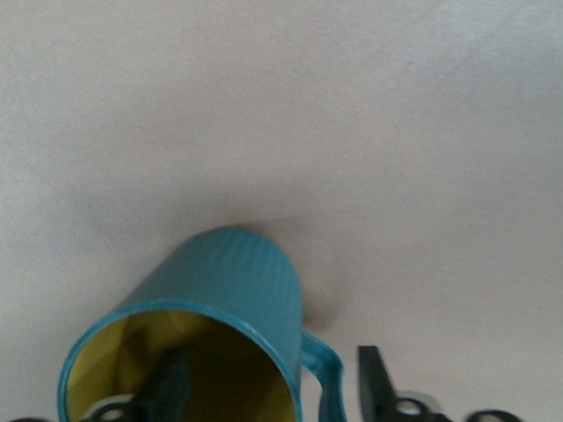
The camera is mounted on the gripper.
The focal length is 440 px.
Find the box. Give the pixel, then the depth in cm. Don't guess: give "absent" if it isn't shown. absent
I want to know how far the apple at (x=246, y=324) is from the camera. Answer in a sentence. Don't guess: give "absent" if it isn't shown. absent
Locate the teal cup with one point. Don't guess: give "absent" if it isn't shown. (x=231, y=289)
